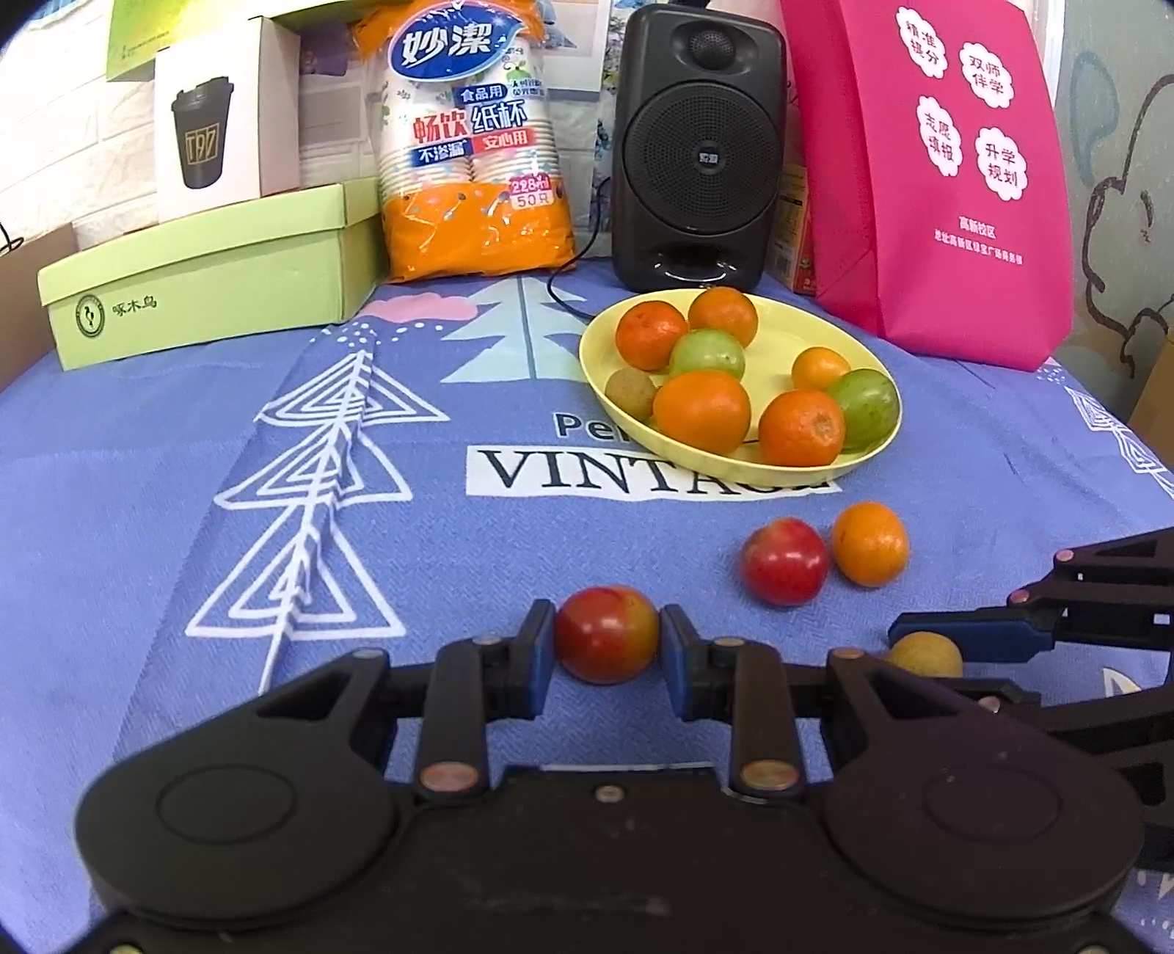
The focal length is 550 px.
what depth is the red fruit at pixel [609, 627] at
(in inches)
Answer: 5.5
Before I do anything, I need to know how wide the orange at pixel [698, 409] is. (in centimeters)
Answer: 4.4
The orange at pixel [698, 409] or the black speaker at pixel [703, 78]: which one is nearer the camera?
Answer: orange
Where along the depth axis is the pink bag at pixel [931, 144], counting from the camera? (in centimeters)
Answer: 31.5
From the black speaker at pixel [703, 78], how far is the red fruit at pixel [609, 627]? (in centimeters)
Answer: 36.9
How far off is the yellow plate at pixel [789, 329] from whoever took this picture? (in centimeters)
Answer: 35.1
